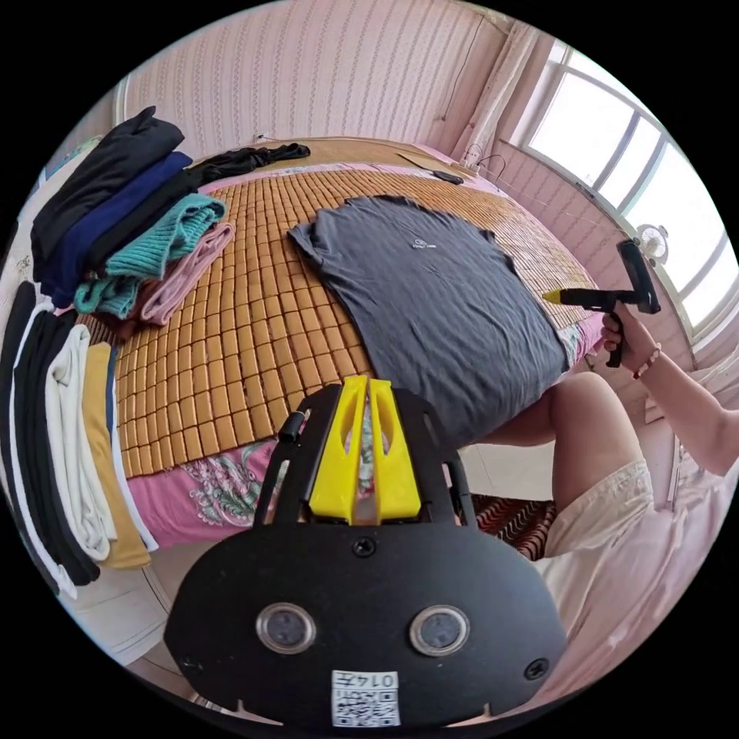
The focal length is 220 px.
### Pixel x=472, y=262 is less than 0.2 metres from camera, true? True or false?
False.

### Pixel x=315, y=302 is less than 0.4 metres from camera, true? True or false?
True.

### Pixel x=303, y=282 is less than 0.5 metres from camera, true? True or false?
True.

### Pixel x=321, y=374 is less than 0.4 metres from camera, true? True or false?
True.

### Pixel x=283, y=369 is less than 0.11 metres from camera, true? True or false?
False.

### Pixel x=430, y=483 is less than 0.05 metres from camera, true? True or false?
False.

